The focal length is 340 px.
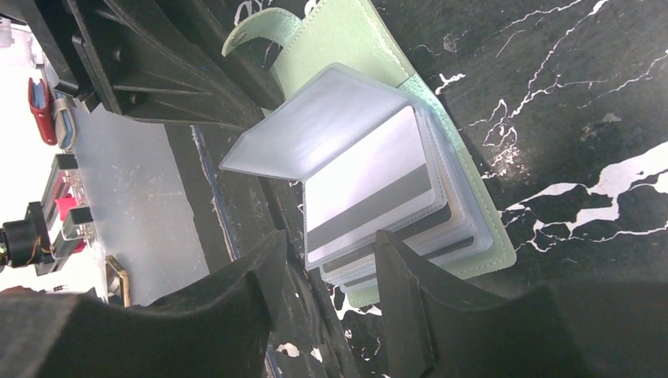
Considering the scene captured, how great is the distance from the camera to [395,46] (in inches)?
6.34

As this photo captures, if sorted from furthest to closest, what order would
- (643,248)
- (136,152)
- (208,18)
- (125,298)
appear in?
1. (125,298)
2. (136,152)
3. (208,18)
4. (643,248)

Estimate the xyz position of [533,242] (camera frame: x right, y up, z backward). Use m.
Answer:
(0.088, -0.022, -0.150)

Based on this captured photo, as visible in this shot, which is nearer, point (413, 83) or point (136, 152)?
point (413, 83)

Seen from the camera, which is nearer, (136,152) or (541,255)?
(541,255)

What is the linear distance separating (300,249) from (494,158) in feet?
0.503

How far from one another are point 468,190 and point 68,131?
71.6 cm

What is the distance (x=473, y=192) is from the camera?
0.529ft

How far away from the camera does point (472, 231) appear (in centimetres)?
14.8

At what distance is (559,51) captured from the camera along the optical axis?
0.134m

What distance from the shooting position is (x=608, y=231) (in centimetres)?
13.2

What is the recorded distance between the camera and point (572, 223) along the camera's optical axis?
0.139 metres

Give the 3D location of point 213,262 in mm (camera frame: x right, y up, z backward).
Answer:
(-119, -69, -337)

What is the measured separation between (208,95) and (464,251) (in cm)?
15.2

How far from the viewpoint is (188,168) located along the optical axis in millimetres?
345

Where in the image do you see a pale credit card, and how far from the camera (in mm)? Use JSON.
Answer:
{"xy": [370, 193], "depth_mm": 169}

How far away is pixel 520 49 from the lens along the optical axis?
0.469 feet
